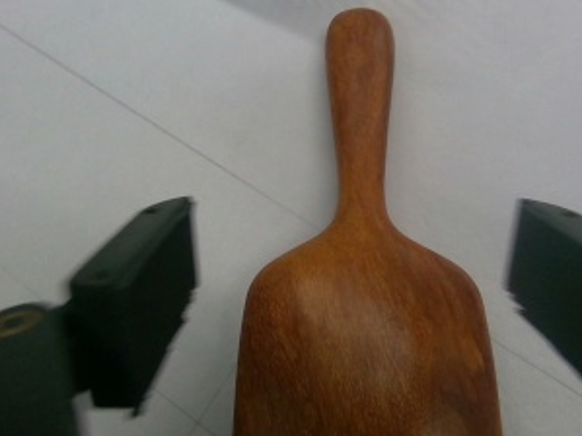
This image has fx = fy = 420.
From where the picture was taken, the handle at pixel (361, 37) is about 17.8 centimetres away.
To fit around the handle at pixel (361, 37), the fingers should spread 2.3 centimetres.
